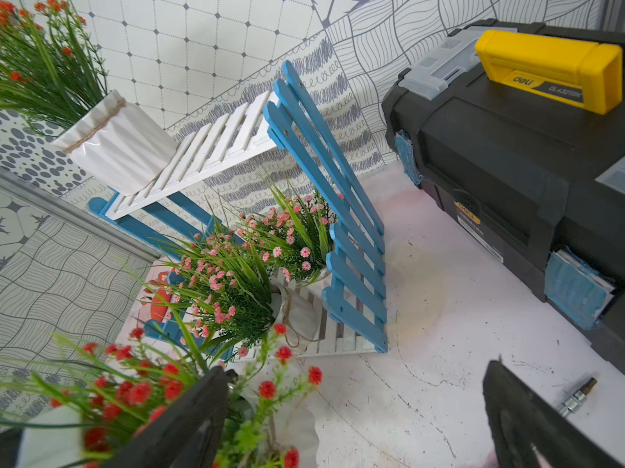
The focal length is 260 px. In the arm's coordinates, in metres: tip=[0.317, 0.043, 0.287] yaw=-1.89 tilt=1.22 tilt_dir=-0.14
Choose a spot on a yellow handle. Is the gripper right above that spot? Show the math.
Yellow handle: at (548, 65)
Where the gripper would land: (461, 445)
Offset right in the picture ≈ 0.155 m
Offset up in the picture ≈ 0.214 m
Picture right, in the arm's axes = (cos(yaw), sin(yaw)) = (cos(-1.89), sin(-1.89)) = (-0.314, -0.949)
Picture up, in the arm's axes = (-sin(yaw), cos(yaw)) = (0.949, -0.314)
Move = offset right × picture right + offset up × picture up = 0.155 × (-0.314, -0.949) + 0.214 × (0.949, -0.314) = (0.154, -0.214) m
Goal = tip + move = (0.317, 0.043) + (0.154, -0.214) = (0.471, -0.171) m
Length of the move = √(0.154² + (-0.214)²) = 0.264 m
Lined up (within 0.02 m)? 0.264 ≥ 0.02, so no
